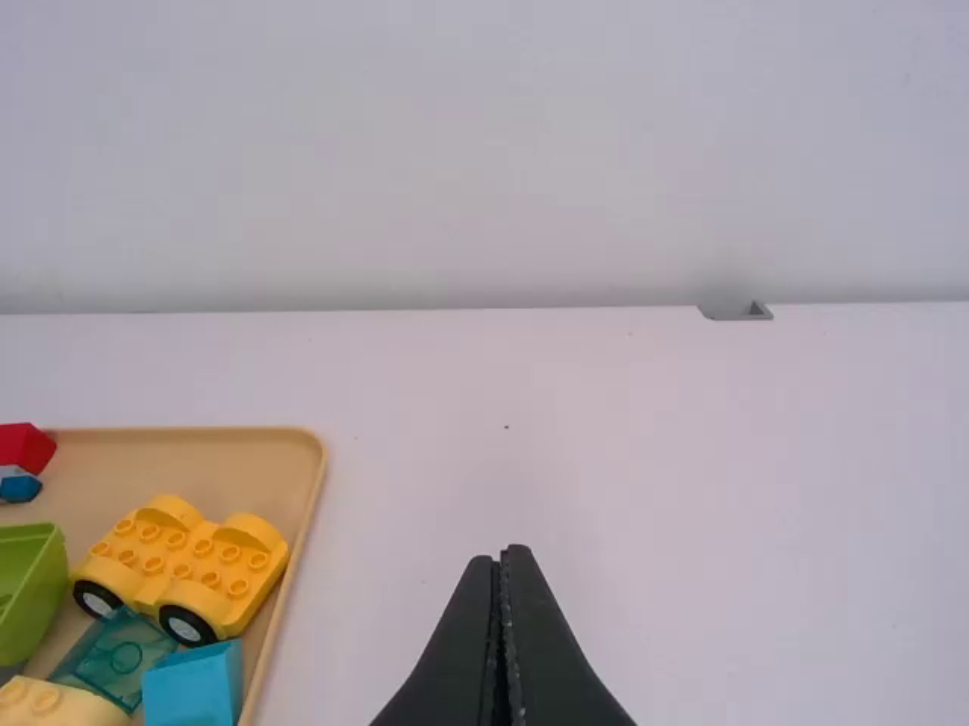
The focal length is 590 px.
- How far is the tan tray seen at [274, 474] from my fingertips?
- ~31 centimetres.
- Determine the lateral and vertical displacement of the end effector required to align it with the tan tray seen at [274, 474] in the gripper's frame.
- 14 centimetres left / 15 centimetres down.
